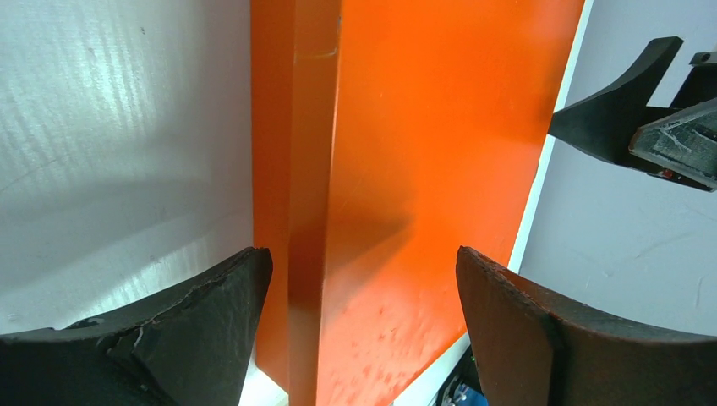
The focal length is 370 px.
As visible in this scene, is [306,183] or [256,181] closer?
[306,183]

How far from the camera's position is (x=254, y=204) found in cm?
17.0

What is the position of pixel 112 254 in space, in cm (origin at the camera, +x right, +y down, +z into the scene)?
(-8.9, 1.7, 12.9)

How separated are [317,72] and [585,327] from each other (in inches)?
3.65

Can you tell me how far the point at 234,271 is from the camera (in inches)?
4.49

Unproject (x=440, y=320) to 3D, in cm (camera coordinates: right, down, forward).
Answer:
(4.7, 7.0, 22.6)

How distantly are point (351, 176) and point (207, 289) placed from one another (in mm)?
56

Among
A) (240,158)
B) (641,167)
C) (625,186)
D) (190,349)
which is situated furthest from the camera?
(625,186)

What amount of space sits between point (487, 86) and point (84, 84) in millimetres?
159

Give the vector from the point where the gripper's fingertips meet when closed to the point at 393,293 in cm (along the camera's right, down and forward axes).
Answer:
(1.5, 2.2, 2.2)

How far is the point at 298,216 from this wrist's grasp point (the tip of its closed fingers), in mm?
34

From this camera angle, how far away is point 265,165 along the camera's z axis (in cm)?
15.7

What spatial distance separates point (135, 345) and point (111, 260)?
81 mm

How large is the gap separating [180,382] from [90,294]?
7.3 cm

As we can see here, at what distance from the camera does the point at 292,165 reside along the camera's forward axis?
0.123m

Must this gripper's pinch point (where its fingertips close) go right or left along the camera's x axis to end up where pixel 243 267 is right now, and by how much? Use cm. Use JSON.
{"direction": "left", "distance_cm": 3.8}

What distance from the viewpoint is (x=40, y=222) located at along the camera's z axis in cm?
11.0

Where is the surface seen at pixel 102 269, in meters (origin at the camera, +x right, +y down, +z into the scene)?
(-0.092, 0.022, 0.128)

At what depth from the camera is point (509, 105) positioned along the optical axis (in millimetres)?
202

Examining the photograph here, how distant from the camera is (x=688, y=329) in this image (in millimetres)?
715

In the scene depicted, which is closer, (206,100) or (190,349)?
(190,349)

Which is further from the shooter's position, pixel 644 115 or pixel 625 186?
pixel 625 186

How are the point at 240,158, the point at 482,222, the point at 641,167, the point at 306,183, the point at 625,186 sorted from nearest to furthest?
the point at 306,183 → the point at 240,158 → the point at 482,222 → the point at 641,167 → the point at 625,186

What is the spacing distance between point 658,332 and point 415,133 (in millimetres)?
99

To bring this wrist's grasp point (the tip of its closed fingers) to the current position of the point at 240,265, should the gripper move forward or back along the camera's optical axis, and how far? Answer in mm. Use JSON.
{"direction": "back", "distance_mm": 29}

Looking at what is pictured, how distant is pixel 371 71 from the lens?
115 mm

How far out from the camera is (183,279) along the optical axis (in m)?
0.154
